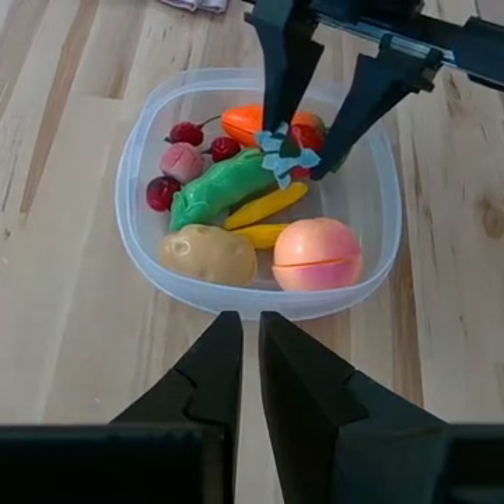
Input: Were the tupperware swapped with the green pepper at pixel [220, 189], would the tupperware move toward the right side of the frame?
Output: no
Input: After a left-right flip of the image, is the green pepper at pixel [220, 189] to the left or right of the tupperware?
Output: right
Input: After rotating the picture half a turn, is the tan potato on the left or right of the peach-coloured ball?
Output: right
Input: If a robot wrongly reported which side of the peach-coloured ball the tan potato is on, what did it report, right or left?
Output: right
